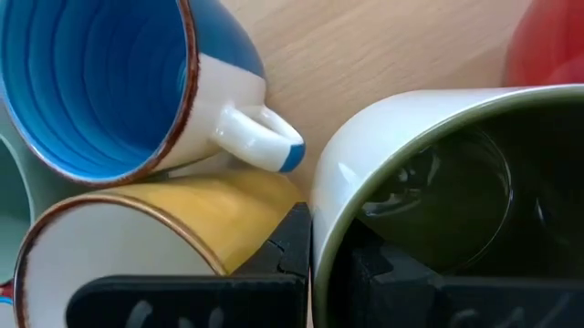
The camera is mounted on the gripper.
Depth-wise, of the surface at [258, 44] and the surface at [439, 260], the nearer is the surface at [439, 260].
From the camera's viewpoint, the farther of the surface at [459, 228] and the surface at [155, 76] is the surface at [155, 76].
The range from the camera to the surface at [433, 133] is 65 millimeters.
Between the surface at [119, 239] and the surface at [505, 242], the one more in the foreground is the surface at [119, 239].
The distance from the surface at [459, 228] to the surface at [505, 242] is 20 millimeters.
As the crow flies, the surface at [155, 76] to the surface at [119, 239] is 108 millimeters.
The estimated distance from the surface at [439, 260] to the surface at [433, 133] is 103 millimeters.
